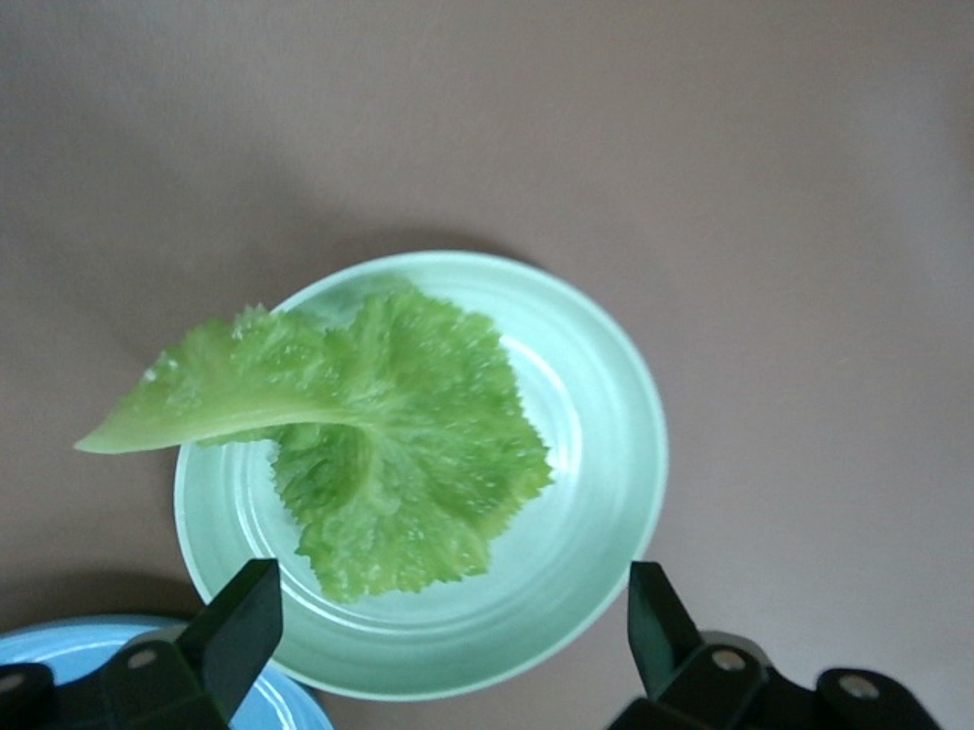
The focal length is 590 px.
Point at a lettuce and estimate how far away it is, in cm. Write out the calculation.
Location: (411, 457)
Edges: (193, 329), (509, 518)
Size in pixels = sqrt((509 - 193)**2 + (518 - 329)**2) = 368 px
True size ~ 14.7 cm
Depth = focal length * true size / size in pixels = 590 * 14.7 / 368 = 23.6 cm
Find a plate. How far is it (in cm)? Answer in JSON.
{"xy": [448, 639], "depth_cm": 27.4}
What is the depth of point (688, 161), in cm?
25.4
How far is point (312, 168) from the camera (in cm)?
21.9
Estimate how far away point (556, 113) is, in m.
0.235
